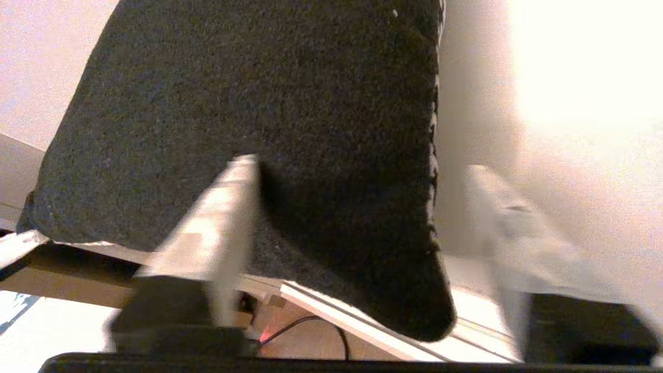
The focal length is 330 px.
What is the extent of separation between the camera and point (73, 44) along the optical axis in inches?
18.56

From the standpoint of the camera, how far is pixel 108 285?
2.202ft

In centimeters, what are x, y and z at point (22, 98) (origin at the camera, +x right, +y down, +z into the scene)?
(-41.9, -11.9, 44.5)

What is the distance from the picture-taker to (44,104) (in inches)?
18.15

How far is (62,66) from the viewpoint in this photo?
0.467 metres

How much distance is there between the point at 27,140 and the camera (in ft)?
1.496

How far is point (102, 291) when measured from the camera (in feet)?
2.173

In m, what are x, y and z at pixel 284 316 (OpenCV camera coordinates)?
(-0.123, 0.333, 0.850)

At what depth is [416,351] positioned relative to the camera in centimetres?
57.0

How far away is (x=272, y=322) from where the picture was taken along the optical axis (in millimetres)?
864

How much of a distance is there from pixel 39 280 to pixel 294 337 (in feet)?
1.722

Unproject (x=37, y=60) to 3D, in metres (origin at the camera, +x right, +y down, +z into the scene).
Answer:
(-0.401, -0.171, 0.449)

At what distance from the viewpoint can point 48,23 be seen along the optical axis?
0.450m
